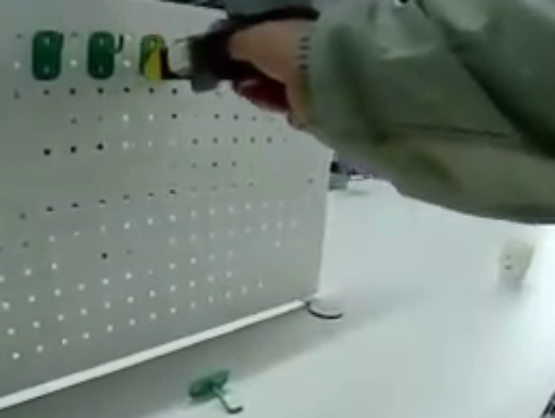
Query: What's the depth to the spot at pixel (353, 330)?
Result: ~564 millimeters
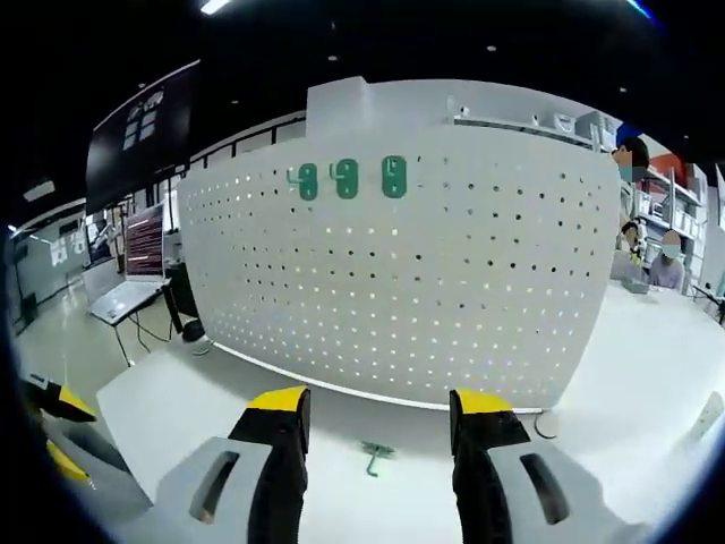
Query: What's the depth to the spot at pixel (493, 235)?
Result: ~219 millimeters
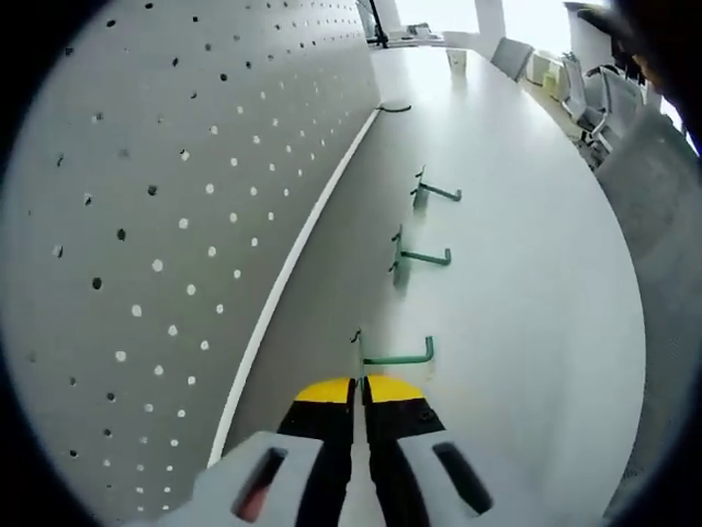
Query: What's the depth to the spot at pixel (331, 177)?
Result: ~236 millimeters
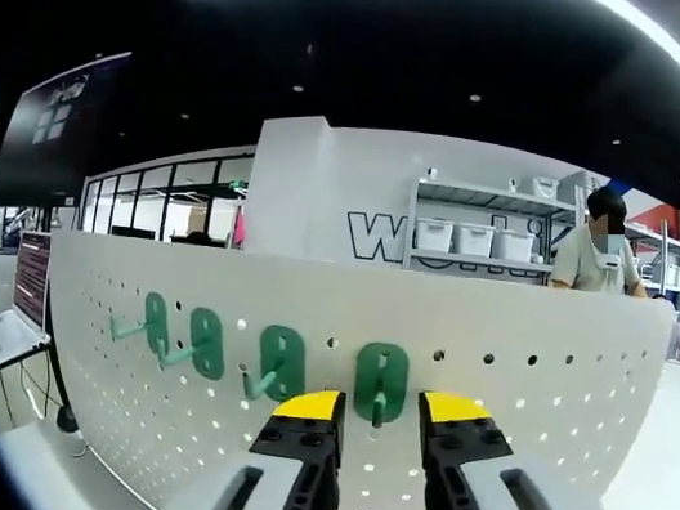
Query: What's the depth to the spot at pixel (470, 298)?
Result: ~112 millimeters
